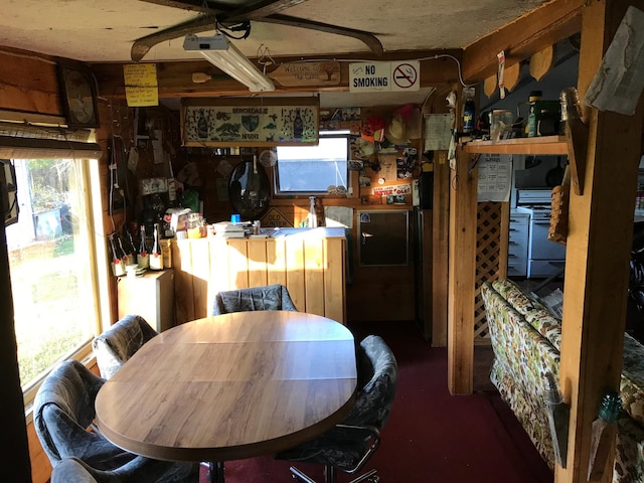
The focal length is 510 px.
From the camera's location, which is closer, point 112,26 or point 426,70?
point 112,26

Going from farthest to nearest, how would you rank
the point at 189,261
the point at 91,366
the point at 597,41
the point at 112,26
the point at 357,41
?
the point at 189,261 → the point at 91,366 → the point at 357,41 → the point at 112,26 → the point at 597,41

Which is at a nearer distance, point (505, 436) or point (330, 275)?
point (505, 436)

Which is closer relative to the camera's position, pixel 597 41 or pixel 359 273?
pixel 597 41

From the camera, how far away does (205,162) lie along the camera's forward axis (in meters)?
5.05

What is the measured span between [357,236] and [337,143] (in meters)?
0.95

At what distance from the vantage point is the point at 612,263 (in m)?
1.66

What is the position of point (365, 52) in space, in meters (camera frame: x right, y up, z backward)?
(0.26, 1.14, -3.06)

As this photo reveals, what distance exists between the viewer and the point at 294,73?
3160mm

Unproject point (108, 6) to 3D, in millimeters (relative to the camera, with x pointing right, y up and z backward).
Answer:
(-817, 898, -1939)

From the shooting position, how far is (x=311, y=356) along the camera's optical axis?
7.79ft

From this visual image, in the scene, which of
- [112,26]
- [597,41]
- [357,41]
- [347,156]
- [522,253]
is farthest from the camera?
[522,253]

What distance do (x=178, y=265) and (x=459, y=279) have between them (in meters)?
2.10

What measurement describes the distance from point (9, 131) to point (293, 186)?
2.89m

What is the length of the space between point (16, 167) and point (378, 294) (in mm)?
3406

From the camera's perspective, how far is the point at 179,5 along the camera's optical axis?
184cm

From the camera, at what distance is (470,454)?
2.90 meters

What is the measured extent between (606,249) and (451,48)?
189 cm

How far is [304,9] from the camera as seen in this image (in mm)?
2027

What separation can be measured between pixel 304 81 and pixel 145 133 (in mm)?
1552

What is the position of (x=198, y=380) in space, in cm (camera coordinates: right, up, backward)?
(-52, -59, -214)

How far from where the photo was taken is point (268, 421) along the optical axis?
181 cm

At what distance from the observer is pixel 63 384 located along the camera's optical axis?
2.07 metres
